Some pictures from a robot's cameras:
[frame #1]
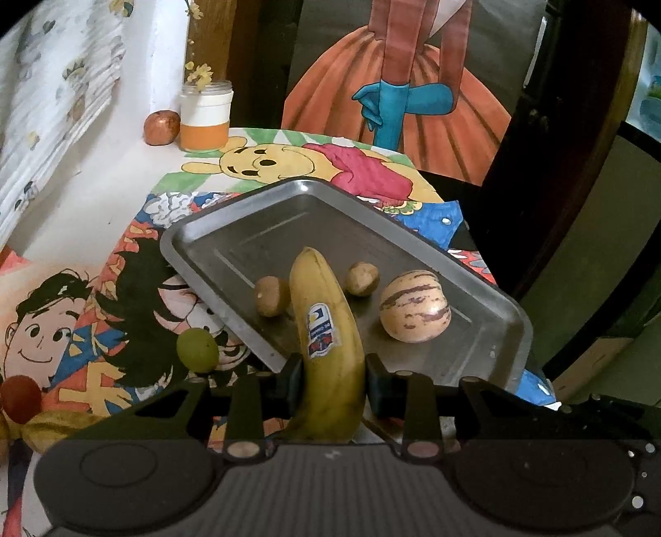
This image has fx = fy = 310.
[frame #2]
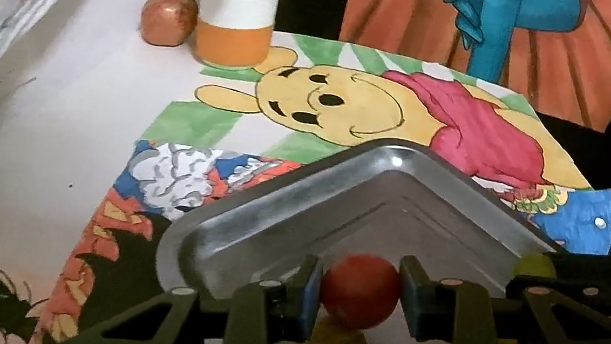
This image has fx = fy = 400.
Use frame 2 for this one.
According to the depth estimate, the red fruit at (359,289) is 5.8 inches from the camera.
